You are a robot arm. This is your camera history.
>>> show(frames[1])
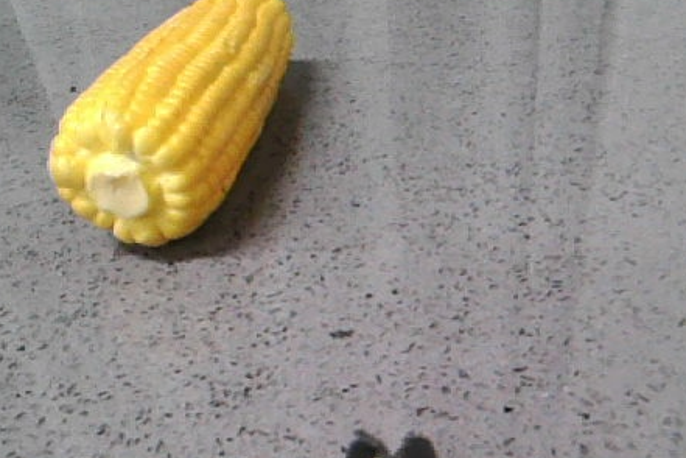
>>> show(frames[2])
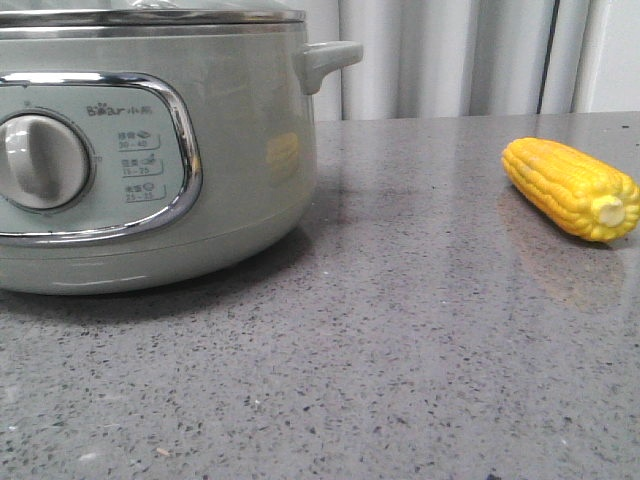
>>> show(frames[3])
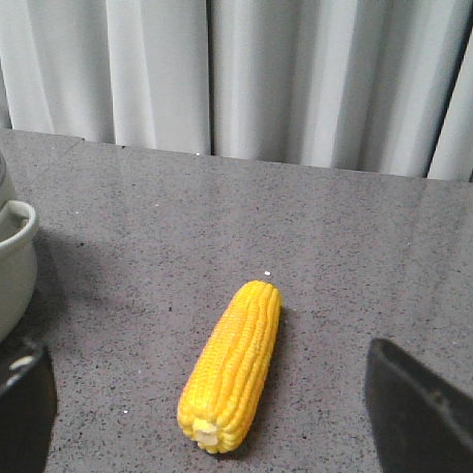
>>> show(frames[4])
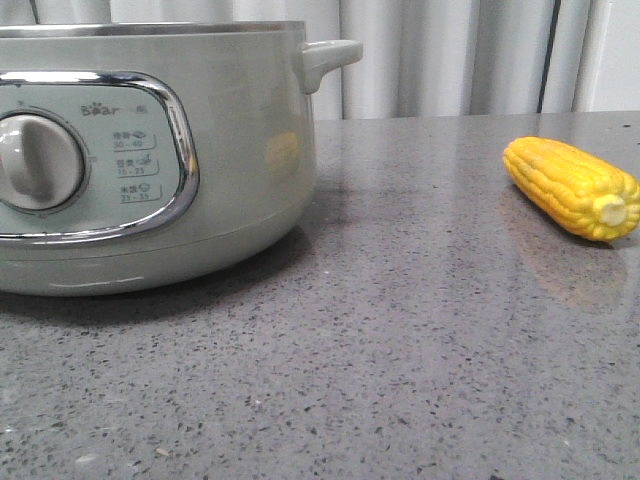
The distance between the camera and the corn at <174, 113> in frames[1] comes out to 217mm.
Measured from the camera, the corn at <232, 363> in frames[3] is 354mm away.
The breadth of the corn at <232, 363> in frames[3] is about 51mm.
